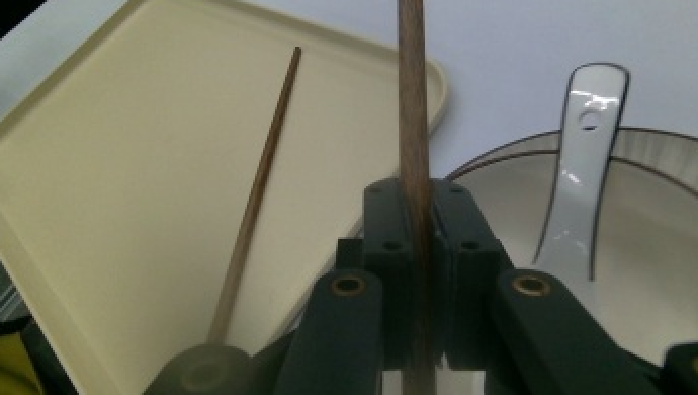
**Question:** Find the distance between the white spoon seen at (x=581, y=167) and the camera. Use millimeters. Roughly is fine.
**Answer:** 132 mm

**Question:** Find the distance between the point at (x=197, y=189) and the camera. Use millimeters. Roughly is fine.
**Answer:** 299 mm

**Question:** Find the distance between the point at (x=397, y=304) and the camera. Use millimeters. Roughly is fine.
**Answer:** 77 mm

**Question:** Find the distance between the point at (x=45, y=233) and the camera. Use millimeters. Roughly is fine.
**Answer:** 338 mm

**Question:** Find the distance between the point at (x=361, y=77) and the camera. Use millimeters. Roughly is fine.
**Answer:** 288 mm

**Question:** Find the distance between the point at (x=73, y=23) and the camera. Use millimeters. Roughly is fine.
**Answer:** 509 mm

**Question:** How far back from the lens is the point at (x=417, y=175)? Use millimeters. Roughly is fine.
**Answer:** 107 mm

